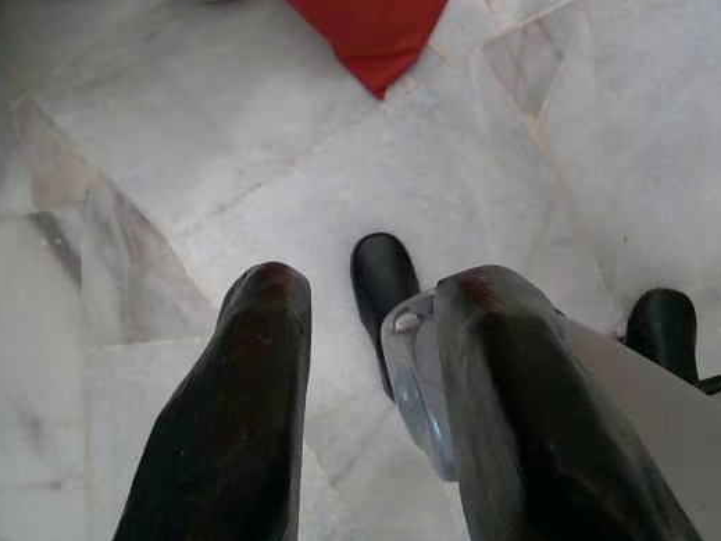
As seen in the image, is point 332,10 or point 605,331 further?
point 605,331

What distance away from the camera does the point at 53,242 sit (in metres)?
0.642

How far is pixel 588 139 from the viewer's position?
0.639 m

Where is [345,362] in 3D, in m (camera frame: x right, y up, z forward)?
(-0.018, -0.105, 0.652)

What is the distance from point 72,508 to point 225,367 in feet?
2.434

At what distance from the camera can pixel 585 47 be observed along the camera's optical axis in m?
0.632

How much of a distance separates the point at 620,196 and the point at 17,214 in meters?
0.697

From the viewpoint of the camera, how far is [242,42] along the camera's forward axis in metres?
0.623

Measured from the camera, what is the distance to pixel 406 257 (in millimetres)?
632

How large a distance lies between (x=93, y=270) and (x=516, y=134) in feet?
1.673

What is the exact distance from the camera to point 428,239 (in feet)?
2.104

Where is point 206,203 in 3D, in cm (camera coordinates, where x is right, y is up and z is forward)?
(-17.7, 7.7, 63.7)

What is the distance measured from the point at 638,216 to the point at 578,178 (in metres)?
0.080

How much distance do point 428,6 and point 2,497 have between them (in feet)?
2.468

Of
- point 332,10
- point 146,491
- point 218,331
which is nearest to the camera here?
point 146,491

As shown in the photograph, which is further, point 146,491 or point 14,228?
point 14,228

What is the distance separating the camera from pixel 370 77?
0.608 m

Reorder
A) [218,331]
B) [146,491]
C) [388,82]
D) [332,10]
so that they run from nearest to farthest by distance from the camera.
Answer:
[146,491] → [218,331] → [332,10] → [388,82]

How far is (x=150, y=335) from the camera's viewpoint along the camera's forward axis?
2.132 feet

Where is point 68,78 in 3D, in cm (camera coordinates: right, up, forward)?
(-34.0, 22.3, 63.1)

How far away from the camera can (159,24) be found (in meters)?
0.623

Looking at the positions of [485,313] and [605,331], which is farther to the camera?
[605,331]

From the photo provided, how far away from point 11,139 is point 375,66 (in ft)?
1.423
